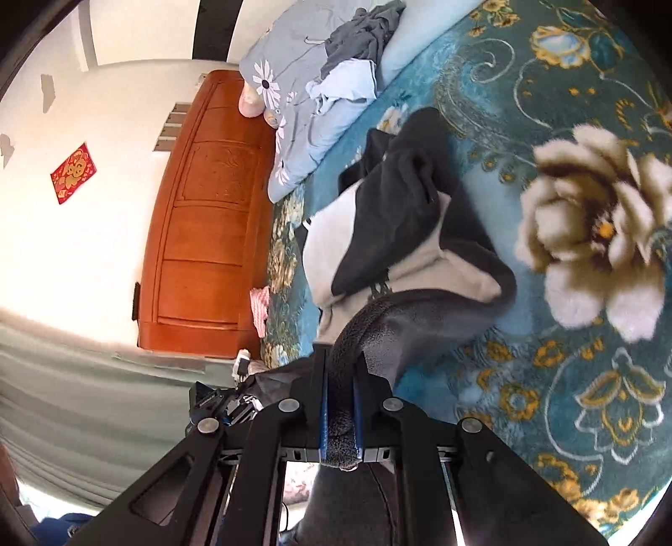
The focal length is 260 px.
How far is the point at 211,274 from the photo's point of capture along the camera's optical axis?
1069 mm

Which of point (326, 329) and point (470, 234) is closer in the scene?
point (470, 234)

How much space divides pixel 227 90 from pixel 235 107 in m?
0.182

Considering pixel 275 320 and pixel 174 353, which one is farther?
pixel 174 353

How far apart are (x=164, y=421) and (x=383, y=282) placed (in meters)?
1.415

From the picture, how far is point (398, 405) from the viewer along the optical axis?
0.079 m

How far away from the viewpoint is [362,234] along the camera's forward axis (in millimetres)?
330

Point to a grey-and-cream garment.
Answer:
(403, 235)

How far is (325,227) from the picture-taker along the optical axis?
0.430 metres

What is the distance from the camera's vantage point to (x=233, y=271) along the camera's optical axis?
1.112 meters

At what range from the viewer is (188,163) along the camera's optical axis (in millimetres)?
1057

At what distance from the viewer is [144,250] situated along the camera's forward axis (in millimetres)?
1078

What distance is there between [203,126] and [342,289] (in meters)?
1.369

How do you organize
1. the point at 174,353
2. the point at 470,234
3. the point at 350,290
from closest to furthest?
1. the point at 470,234
2. the point at 350,290
3. the point at 174,353

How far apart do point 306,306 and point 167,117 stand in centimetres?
158.8

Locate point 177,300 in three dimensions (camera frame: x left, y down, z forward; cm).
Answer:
(71.2, 5.8, 100.9)

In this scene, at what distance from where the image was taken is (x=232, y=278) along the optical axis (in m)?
1.110

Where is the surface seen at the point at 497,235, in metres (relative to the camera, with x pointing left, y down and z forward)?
(-0.147, -0.047, 0.197)
